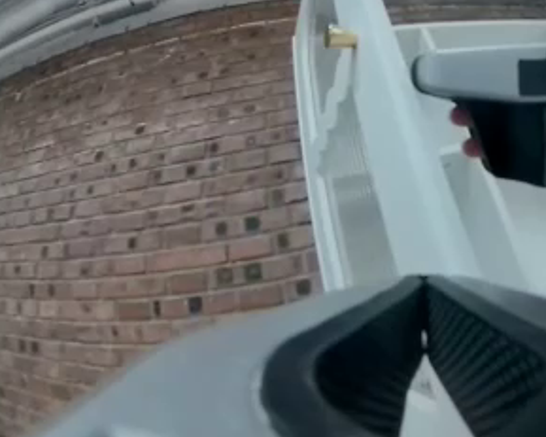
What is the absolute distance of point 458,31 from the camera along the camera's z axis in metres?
0.448

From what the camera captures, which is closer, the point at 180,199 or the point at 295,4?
the point at 180,199

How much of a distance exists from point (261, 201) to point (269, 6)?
810mm

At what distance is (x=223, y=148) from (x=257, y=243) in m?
0.294

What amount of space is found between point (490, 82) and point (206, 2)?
4.306 ft

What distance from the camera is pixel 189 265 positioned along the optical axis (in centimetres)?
80.8

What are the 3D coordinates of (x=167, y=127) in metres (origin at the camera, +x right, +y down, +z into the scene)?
(-0.349, -0.267, 0.943)

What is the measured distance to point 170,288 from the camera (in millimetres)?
807

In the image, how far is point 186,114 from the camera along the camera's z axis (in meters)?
0.937

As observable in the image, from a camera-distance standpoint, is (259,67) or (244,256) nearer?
(244,256)

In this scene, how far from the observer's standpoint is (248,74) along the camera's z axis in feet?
3.017

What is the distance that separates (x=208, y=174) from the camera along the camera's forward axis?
857 millimetres

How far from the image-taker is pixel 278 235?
2.497 ft

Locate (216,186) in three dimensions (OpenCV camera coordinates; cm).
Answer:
(-15.6, -8.4, 84.2)

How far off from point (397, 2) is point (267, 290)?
1123 millimetres

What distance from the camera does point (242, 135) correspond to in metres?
0.861

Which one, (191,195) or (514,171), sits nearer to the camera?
(514,171)
